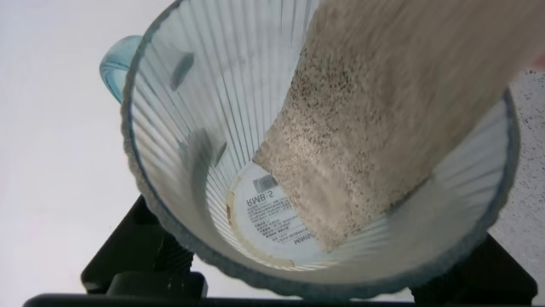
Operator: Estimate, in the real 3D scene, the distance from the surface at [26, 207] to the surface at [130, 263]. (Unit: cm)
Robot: 42.4 cm
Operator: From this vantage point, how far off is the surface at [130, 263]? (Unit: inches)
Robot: 2.7 in
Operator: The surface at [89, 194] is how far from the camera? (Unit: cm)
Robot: 37.1 cm
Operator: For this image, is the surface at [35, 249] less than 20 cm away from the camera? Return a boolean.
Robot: False
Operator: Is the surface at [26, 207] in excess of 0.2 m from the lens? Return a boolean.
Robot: True
